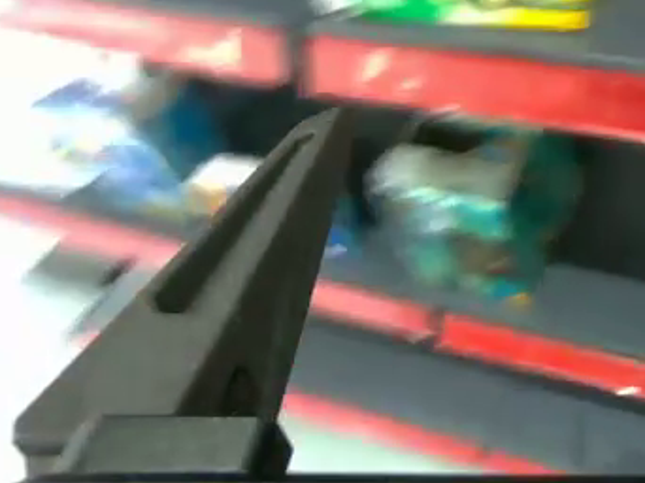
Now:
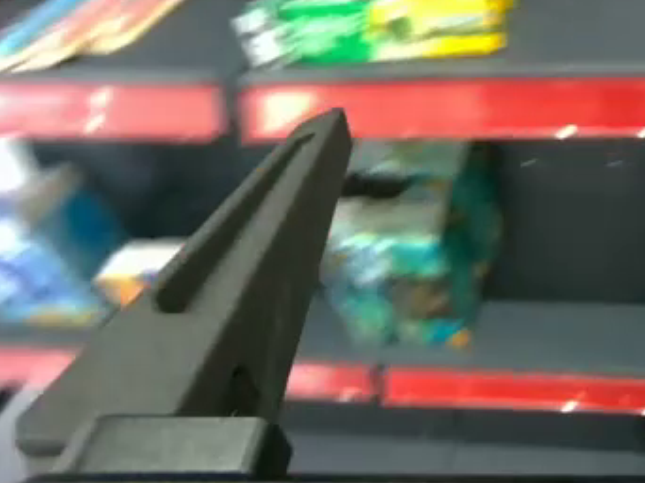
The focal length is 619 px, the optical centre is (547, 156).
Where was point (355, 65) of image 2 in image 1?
[423, 26]
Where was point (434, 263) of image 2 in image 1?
[498, 227]
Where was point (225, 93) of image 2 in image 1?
[290, 41]
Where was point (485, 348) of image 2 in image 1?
[547, 312]
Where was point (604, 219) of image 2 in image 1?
out of view
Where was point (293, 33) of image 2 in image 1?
out of view
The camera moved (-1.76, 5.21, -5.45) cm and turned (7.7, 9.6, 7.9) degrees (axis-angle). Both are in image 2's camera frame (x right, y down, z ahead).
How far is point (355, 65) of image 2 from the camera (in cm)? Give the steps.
Match in image 1: (423, 26)
Lens distortion: small
With the camera's turn undone = (423, 26) rotated by (-7.7, -9.6, -7.9) degrees = (302, 133)
Disparity in y = 133 - 65 = 68 px
Pixels from centre = 133 - 156 = -23 px
Depth = (focal length * move down - pixels from centre * move ahead) / disparity = (619 * 5.21 - (-23) * (-5.45)) / 68 = (3224.99 - 125.35) / 68 = 3099.64 / 68 = 45.6 cm
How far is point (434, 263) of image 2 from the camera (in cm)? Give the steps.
Match in image 1: (498, 227)
Lens distortion: small
With the camera's turn undone = (498, 227) rotated by (-7.7, -9.6, -7.9) degrees = (406, 330)
Disparity in y = 330 - 263 = 67 px
Pixels from centre = 330 - 156 = 174 px
Depth = (focal length * move down - pixels from centre * move ahead) / disparity = (619 * 5.21 - 174 * (-5.45)) / 67 = (3224.99 - (-948.3)) / 67 = 4173.29 / 67 = 62.3 cm
